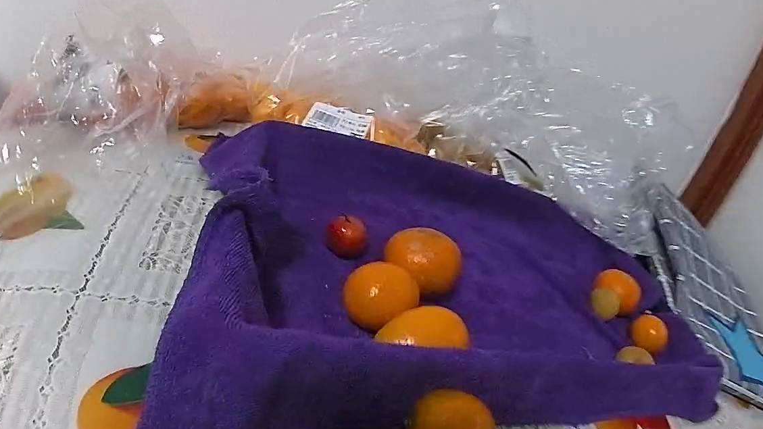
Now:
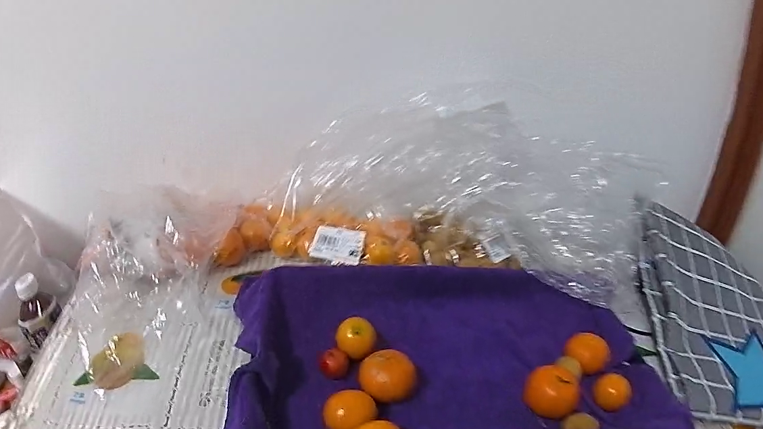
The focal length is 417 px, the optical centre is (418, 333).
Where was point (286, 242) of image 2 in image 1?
[271, 113]
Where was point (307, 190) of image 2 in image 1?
[309, 63]
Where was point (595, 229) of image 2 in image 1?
[613, 177]
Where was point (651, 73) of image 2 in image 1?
[668, 57]
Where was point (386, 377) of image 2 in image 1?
[427, 259]
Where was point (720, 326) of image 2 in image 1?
[713, 303]
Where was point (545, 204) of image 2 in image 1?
[569, 139]
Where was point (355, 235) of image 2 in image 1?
[359, 118]
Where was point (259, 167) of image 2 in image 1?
[251, 34]
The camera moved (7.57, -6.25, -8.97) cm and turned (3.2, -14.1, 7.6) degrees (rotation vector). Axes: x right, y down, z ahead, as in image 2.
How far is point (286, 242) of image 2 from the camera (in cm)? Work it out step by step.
In image 1: (271, 113)
Lens distortion: too large to triangulate
Estimated depth ≈ 43.9 cm
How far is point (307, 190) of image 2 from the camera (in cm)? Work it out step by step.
In image 1: (309, 63)
Lens distortion: too large to triangulate
Estimated depth ≈ 44.1 cm
